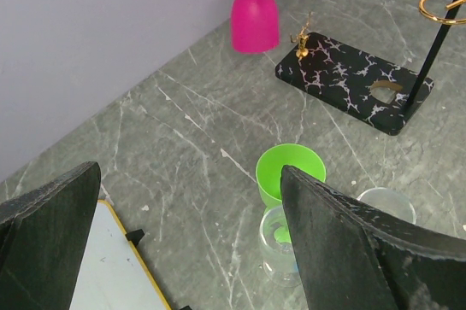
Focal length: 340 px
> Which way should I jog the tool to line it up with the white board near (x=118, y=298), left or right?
Left, that's it.
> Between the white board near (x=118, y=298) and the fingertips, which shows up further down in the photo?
In the photo, the white board near (x=118, y=298) appears further down.
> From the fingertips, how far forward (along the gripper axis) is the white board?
Looks like 4.0 centimetres.
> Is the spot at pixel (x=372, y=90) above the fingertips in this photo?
Yes.
